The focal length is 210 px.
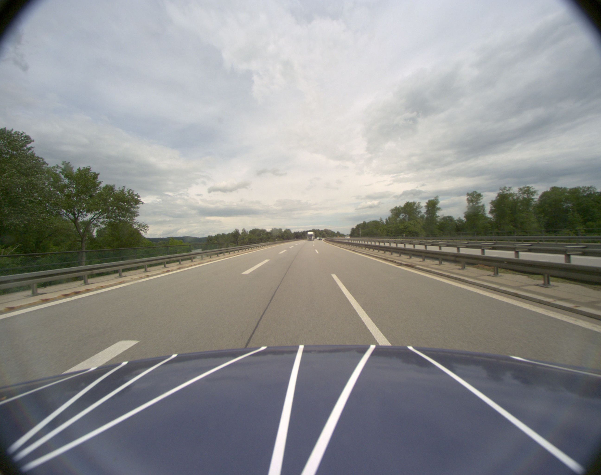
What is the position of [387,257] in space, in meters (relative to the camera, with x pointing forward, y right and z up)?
(14.43, 5.85, -1.18)

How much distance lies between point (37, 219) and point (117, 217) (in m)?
16.6

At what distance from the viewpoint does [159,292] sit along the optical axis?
22.0 feet

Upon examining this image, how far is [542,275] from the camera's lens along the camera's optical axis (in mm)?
4861

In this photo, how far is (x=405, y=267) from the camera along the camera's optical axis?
410 inches

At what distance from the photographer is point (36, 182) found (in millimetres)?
29756

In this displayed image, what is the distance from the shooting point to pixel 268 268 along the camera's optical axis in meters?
11.3

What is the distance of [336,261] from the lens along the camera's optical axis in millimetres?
14066

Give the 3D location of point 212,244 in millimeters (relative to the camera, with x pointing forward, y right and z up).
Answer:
(18750, -7940, -384)

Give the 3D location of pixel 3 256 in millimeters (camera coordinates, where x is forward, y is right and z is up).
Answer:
(17999, -25451, -1383)

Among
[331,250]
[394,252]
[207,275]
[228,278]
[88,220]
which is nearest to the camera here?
[228,278]

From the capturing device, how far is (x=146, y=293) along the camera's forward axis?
21.8 feet

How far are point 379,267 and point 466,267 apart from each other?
146 inches

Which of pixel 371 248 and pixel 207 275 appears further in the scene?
pixel 371 248

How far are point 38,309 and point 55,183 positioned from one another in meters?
54.7

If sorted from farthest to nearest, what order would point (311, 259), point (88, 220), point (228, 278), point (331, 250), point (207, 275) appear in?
1. point (88, 220)
2. point (331, 250)
3. point (311, 259)
4. point (207, 275)
5. point (228, 278)

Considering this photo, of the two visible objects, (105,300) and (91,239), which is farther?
(91,239)

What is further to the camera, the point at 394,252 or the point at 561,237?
the point at 561,237

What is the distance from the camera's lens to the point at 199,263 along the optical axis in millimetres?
14112

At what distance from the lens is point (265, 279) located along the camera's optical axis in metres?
8.53

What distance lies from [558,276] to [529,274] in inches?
21.9

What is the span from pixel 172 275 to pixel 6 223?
39120mm

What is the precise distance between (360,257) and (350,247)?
33.2 ft
